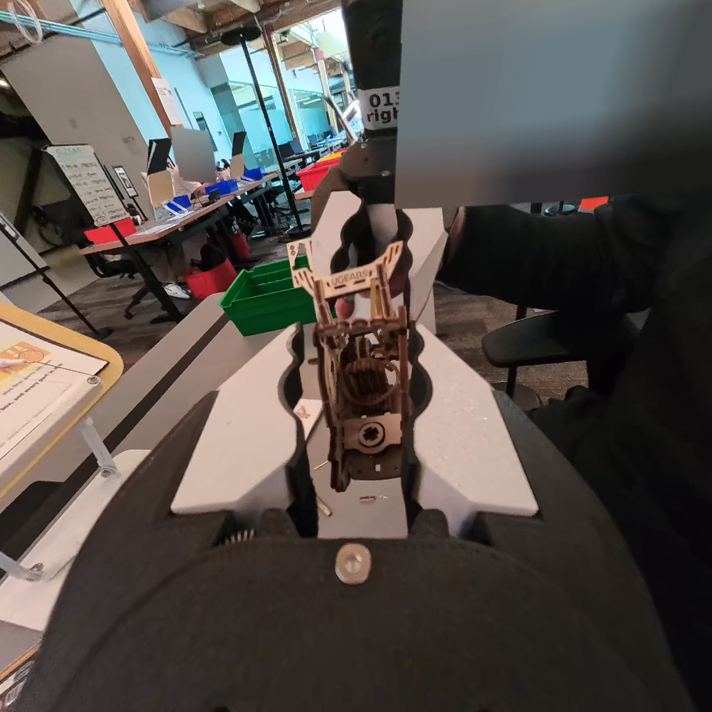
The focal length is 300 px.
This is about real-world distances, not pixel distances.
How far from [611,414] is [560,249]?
18.5 centimetres

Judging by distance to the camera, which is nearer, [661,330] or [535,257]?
[661,330]

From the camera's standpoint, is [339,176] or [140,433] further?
[140,433]

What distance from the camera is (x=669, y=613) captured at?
0.22 meters

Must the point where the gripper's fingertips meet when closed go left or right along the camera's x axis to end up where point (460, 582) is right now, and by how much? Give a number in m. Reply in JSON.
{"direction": "right", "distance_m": 0.016}

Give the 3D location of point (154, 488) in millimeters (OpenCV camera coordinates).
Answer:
(-44, 29, 64)

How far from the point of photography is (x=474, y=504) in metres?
0.06

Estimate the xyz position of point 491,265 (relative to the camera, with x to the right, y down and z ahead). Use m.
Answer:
(0.142, -0.095, 0.313)

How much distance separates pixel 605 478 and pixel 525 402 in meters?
0.97

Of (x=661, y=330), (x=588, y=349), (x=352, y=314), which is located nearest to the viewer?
(x=352, y=314)

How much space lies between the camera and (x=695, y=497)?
0.733 ft

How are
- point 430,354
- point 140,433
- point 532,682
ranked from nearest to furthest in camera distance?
point 532,682, point 430,354, point 140,433

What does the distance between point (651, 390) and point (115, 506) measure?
0.38 meters

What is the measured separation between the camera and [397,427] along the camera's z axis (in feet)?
0.44

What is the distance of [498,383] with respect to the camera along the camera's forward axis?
1.32 meters

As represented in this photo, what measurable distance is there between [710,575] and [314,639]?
0.33 m

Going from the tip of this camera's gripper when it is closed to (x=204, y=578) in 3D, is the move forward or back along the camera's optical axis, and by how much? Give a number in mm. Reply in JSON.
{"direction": "back", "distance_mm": 104}

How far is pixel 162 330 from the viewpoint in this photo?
256.8 centimetres

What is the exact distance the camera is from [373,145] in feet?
0.72

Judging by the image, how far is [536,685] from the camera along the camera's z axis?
1.49 inches

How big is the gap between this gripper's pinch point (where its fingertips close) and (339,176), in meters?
0.13

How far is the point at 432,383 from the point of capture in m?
0.09

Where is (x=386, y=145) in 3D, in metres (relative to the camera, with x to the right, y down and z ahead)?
(0.022, -0.152, 0.216)

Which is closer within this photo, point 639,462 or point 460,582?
point 460,582

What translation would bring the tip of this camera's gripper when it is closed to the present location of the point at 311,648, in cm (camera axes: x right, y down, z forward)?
(-0.6, 5.5, -11.1)

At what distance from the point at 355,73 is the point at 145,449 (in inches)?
23.61

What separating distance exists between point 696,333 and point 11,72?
8.92 meters
